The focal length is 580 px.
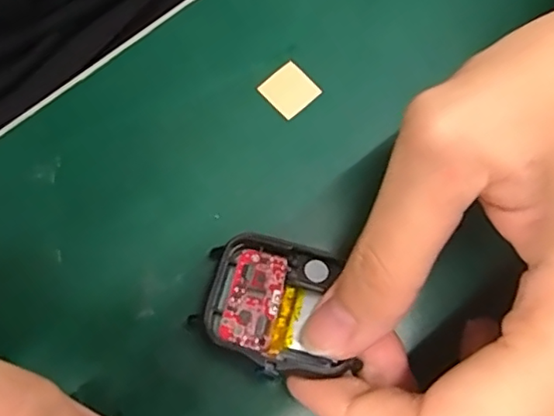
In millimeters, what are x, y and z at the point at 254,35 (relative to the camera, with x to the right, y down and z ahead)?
(-8, -59, 196)

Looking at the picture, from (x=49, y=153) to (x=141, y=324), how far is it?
63mm

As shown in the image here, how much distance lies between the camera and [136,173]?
0.607ft

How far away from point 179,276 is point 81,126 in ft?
0.195

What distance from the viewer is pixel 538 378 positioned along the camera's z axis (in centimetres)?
11.1

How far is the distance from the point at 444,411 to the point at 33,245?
0.417ft

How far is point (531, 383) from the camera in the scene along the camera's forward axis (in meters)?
0.112

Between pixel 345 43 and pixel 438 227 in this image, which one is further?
pixel 345 43

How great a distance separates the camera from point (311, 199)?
0.594 feet

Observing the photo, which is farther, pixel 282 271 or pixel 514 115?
pixel 282 271

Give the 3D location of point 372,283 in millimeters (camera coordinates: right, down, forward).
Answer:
(24, 19, 145)

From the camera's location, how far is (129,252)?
180 mm

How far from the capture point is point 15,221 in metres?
0.179

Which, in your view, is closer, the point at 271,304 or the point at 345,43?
the point at 271,304

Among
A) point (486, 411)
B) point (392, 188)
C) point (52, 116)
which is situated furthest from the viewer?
point (52, 116)

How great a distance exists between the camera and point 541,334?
0.361 ft

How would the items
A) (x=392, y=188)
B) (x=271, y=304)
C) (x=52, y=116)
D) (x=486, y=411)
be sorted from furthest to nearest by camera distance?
(x=52, y=116) > (x=271, y=304) > (x=392, y=188) > (x=486, y=411)

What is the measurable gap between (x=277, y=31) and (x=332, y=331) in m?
0.102

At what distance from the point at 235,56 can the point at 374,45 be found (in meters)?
0.047

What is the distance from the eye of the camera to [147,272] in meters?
0.178

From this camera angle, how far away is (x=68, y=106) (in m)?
0.190

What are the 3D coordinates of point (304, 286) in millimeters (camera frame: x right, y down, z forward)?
(8, 23, 171)
